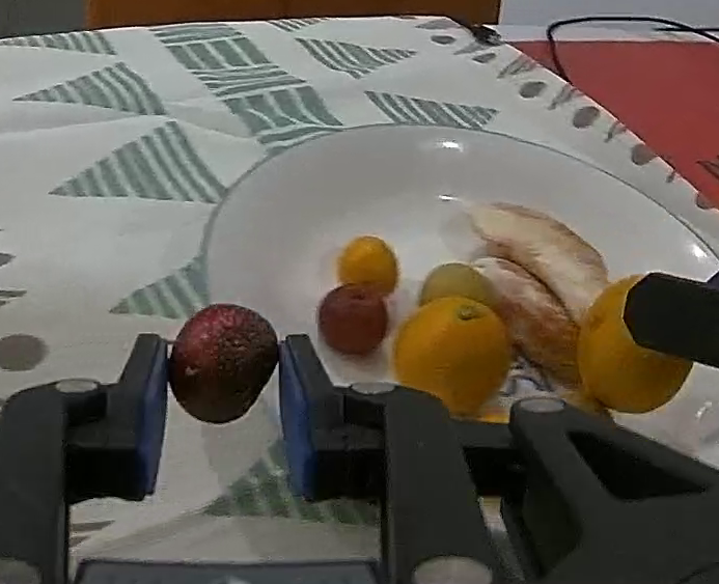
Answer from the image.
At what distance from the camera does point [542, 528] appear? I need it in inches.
approximately 3.4 inches
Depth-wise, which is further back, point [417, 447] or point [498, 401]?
point [498, 401]
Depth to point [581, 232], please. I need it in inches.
approximately 12.6 inches
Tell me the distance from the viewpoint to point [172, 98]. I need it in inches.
approximately 14.9 inches
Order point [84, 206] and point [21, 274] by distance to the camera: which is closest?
point [21, 274]
